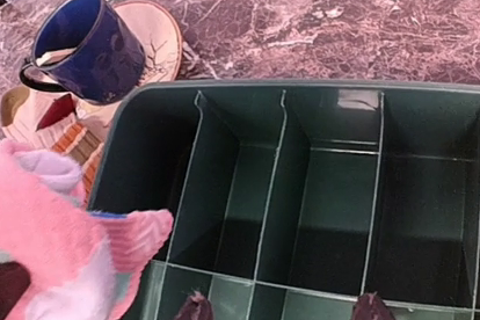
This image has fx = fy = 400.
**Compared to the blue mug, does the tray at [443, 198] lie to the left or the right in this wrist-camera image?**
Right

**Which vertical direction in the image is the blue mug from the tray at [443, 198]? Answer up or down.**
Up

